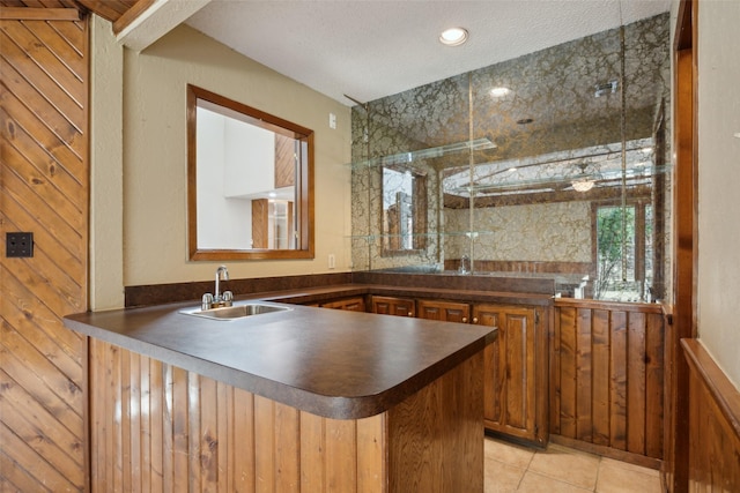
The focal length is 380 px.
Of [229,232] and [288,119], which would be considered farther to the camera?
[229,232]

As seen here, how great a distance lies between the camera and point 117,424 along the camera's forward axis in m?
1.64

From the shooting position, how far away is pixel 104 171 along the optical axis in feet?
6.40

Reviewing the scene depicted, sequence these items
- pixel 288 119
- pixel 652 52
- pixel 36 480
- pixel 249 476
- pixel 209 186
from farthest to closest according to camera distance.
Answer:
pixel 209 186
pixel 288 119
pixel 652 52
pixel 36 480
pixel 249 476

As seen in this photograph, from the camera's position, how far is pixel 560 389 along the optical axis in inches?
94.4

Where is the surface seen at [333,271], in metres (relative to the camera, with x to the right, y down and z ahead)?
(-0.33, 0.23, 3.46)

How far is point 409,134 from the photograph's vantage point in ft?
10.9

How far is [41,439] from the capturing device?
1.83 metres

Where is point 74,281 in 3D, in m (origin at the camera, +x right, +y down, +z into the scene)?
(-1.46, 0.17, 1.88)

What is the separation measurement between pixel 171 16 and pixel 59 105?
2.31ft

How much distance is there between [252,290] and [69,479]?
136 cm

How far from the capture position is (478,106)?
293 cm

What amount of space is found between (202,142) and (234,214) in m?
1.29

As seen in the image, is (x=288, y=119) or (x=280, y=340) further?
(x=288, y=119)

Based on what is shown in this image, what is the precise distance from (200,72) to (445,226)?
2.06m

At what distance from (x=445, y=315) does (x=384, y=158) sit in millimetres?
1519

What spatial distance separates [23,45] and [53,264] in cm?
106

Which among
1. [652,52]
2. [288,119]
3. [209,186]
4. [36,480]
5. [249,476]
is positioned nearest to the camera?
[249,476]

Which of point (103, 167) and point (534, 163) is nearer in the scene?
point (103, 167)

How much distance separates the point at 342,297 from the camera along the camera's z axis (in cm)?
288

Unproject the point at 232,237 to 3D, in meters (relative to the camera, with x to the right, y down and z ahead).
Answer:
(-2.48, -0.17, 6.88)

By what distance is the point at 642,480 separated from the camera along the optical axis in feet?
6.75

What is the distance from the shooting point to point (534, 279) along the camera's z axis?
2.57 m
